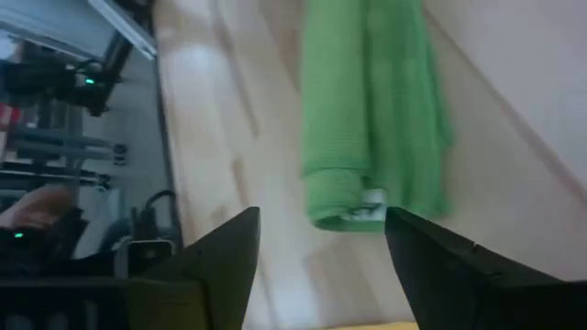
<question>Work out how far the surface at (312, 17) is from the camera's viewpoint.</question>
<answer>16 cm</answer>
<question>Depth to the surface at (565, 137), please.</question>
<answer>10 cm</answer>
<question>Say which is nearer to the lens: the surface at (571, 260) or the surface at (401, 139).</question>
<answer>the surface at (571, 260)</answer>
<question>Between the surface at (497, 147) and the surface at (221, 78), what's the distance?</question>
<answer>24 cm</answer>
<question>Need depth of the surface at (497, 147) from the camera.</question>
<answer>12 cm</answer>
<question>What's the depth to the surface at (221, 78)?</question>
<answer>29 cm</answer>
<question>i need the depth for the surface at (503, 192)</question>
<answer>12 cm</answer>
<question>Measure the surface at (565, 137) to the surface at (571, 260), straight line.</question>
<answer>4 cm</answer>
